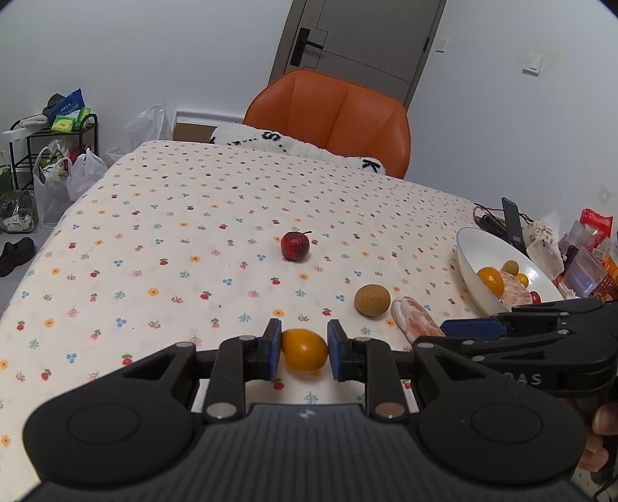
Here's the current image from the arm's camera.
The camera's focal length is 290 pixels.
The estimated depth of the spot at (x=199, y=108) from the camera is 1397 millimeters.
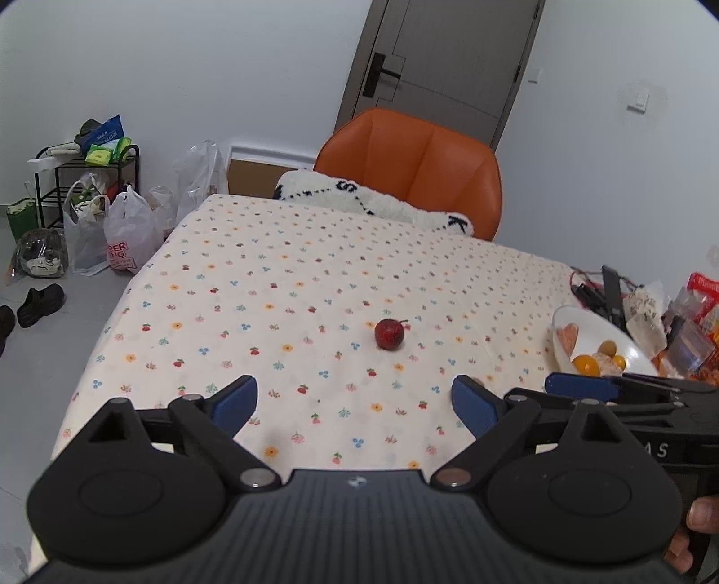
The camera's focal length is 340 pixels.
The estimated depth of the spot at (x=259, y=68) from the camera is 1249 millimeters.
